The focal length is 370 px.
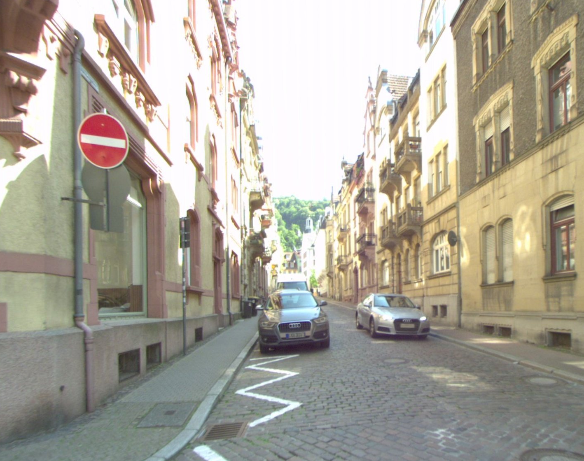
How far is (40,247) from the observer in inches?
190

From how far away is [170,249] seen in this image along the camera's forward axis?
9.41m

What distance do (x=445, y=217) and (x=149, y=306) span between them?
37.9 ft

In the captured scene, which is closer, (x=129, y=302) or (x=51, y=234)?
(x=51, y=234)

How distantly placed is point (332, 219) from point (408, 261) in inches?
1409

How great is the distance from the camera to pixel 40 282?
4.74 meters

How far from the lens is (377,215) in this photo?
27679mm

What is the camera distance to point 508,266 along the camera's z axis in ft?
33.6

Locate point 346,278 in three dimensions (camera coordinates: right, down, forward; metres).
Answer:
(6.72, 5.59, 43.83)

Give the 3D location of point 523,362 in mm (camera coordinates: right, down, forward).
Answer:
(4930, 2733, 6869)

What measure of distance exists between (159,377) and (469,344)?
7.73 metres

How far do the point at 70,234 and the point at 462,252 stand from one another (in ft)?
39.1

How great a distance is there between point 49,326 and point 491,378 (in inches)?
260

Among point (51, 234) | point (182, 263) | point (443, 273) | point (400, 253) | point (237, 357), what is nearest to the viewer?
point (51, 234)

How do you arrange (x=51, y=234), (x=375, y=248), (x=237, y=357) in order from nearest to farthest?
(x=51, y=234)
(x=237, y=357)
(x=375, y=248)

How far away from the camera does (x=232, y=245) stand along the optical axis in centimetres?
1855

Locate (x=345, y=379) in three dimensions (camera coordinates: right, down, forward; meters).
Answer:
(0.99, 2.71, 6.50)

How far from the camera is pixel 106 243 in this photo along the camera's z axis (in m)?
4.97

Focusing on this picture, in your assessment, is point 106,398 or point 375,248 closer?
point 106,398

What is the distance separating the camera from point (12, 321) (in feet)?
14.6

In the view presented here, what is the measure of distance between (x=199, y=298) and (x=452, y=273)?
922 cm

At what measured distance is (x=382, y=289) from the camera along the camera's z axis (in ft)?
84.7

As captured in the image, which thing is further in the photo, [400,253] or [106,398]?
[400,253]
